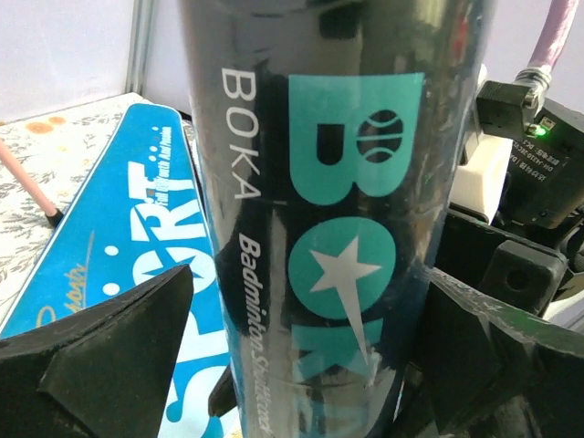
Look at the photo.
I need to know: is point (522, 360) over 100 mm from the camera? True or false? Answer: false
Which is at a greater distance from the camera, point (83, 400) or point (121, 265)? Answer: point (121, 265)
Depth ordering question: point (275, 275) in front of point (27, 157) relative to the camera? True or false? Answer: true
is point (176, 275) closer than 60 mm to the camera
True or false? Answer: false
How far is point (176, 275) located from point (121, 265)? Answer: around 416 mm
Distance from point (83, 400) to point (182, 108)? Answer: around 868 mm
